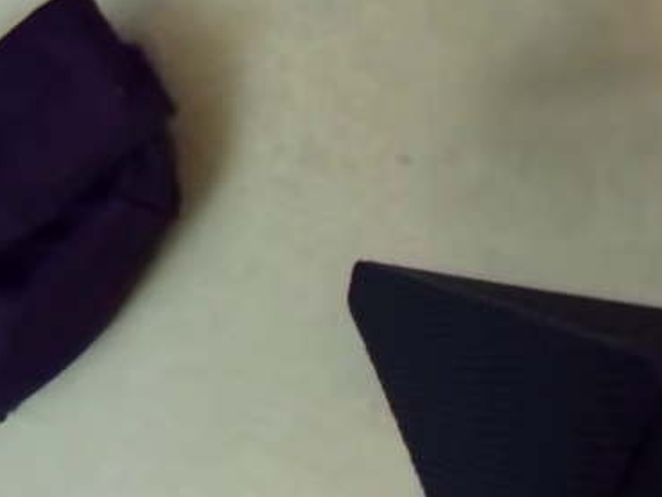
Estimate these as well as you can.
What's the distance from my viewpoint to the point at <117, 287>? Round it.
7 inches.
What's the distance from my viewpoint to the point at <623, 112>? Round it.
6 inches.
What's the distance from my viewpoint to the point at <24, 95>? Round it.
6 inches.
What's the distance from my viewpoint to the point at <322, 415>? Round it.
7 inches.
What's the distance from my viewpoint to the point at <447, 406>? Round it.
3 inches.
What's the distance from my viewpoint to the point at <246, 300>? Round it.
7 inches.
